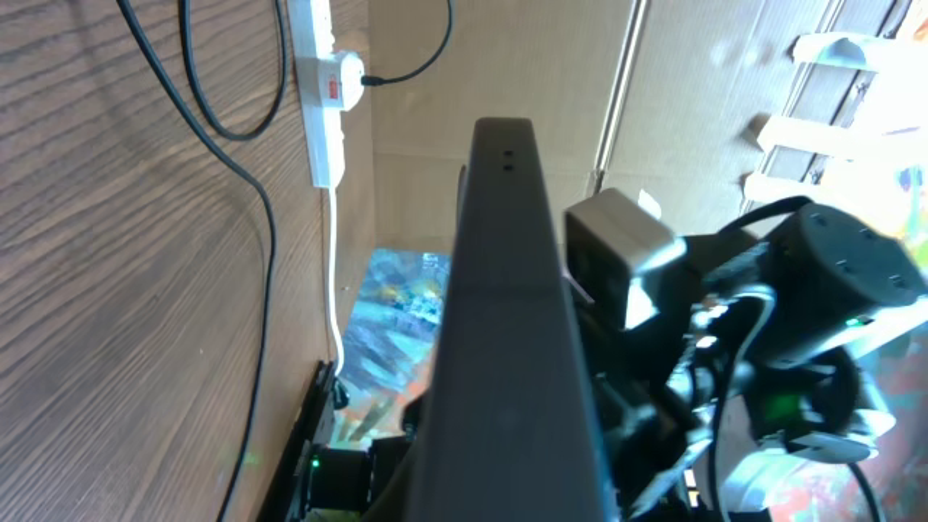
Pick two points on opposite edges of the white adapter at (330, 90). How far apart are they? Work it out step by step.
True size ≈ 6.1 cm
Endpoints: (300, 95), (361, 87)
Size in the image = sqrt((361 - 300)^2 + (95 - 87)^2) = 62 px
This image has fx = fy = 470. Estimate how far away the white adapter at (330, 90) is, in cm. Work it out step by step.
Depth = focal length * true size / size in the image = 470 * 6.1 / 62 = 46.2 cm
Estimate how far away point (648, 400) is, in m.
0.191
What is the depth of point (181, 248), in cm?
29.6
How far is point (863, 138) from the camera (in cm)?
85.5
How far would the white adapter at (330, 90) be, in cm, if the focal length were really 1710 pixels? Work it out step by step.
Depth = focal length * true size / size in the image = 1710 * 6.1 / 62 = 168.2 cm
